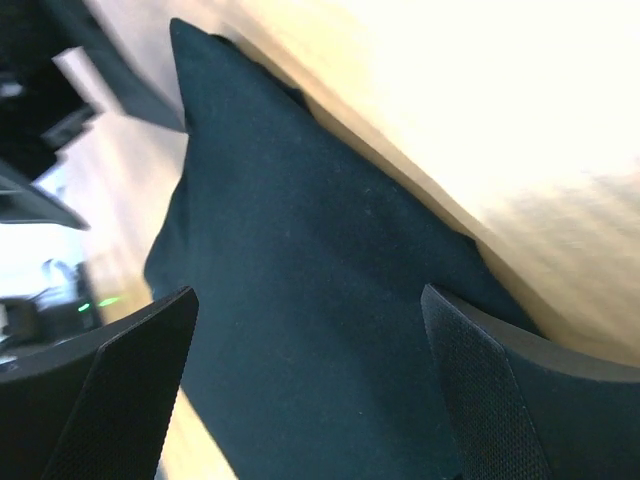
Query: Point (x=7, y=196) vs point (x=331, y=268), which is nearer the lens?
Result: Point (x=331, y=268).
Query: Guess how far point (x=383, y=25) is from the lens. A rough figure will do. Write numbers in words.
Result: Fifteen centimetres.
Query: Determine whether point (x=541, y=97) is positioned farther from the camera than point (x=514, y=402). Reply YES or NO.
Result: YES.
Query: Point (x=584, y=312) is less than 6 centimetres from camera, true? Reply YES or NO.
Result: NO.
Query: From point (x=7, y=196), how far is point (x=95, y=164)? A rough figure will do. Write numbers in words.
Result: Twenty-nine centimetres.
